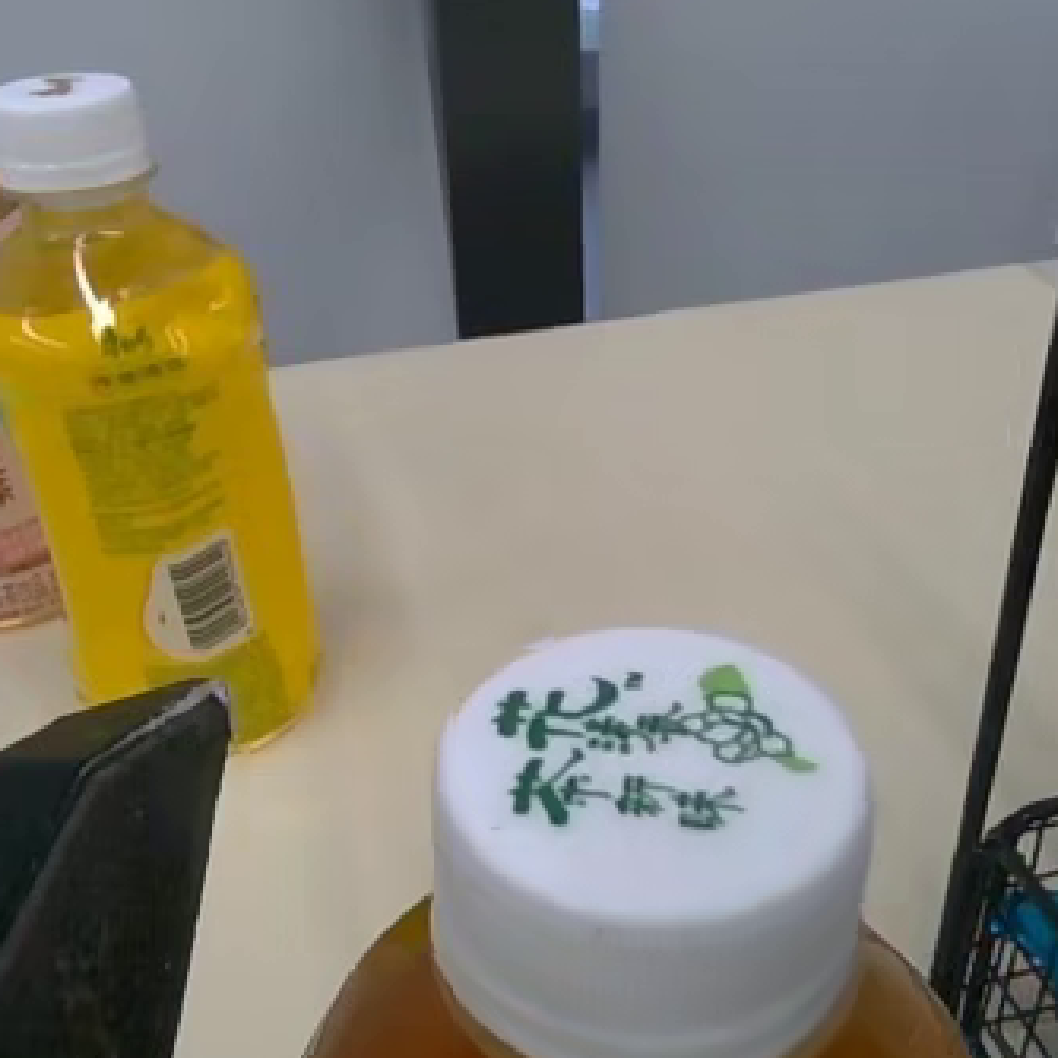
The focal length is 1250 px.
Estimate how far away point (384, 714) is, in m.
0.318
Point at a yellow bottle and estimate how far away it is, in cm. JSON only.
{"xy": [115, 315], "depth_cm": 24.2}
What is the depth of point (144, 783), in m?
0.082
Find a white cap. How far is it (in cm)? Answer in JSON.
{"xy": [650, 790], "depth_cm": 7.4}
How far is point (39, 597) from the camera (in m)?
0.346
